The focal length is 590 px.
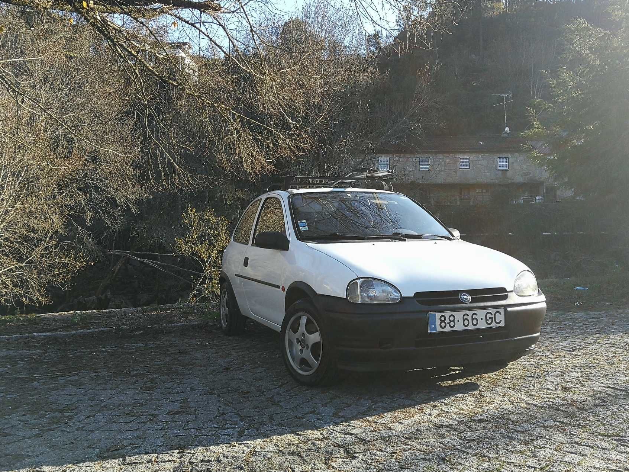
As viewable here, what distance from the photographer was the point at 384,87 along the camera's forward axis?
31025 millimetres

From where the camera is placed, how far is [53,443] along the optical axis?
3.73 m

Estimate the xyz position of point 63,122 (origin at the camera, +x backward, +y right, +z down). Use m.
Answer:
(-8.47, -3.57, -1.62)

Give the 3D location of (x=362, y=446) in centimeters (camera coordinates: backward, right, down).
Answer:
(-349, 28, 124)

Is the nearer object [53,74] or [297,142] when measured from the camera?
[297,142]

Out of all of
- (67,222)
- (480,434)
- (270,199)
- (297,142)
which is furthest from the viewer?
(67,222)

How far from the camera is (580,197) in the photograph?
1922cm

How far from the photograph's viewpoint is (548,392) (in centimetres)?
451

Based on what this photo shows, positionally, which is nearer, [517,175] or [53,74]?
[53,74]

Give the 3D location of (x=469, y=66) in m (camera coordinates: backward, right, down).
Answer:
(-59.83, 15.99, -17.51)

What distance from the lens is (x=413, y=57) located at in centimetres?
3129

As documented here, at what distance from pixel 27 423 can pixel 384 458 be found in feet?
8.28

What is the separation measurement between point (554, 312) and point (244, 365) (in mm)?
5344

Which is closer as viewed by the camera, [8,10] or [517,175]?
[8,10]

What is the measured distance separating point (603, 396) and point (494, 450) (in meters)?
1.50

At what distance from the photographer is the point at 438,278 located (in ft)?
14.6

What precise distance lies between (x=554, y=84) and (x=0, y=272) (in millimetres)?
18621

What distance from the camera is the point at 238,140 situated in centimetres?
902

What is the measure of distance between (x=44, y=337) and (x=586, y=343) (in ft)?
21.7

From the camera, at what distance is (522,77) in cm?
6257

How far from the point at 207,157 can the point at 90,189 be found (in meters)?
4.08

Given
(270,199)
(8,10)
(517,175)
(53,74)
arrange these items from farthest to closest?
(517,175) → (53,74) → (8,10) → (270,199)

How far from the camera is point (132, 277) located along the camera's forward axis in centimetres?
2529
